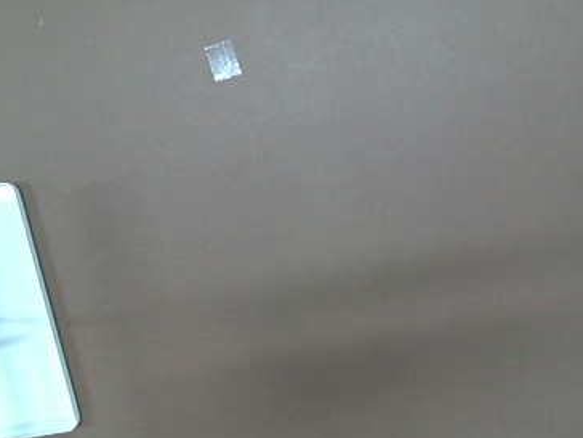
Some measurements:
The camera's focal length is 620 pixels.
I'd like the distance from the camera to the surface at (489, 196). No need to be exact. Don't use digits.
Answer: Fifty-four centimetres.
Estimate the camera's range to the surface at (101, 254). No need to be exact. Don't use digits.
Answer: Fifty-eight centimetres.
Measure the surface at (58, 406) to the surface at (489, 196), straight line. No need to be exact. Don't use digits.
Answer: Forty-five centimetres.
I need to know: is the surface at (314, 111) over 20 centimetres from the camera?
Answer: Yes.
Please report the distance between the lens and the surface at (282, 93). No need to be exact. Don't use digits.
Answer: Fifty-five centimetres.
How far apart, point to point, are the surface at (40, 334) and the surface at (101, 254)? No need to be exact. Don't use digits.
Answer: Ten centimetres.
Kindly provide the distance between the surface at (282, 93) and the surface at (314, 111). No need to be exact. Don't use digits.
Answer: Three centimetres.
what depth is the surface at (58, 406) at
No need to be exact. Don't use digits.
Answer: Sixty centimetres.
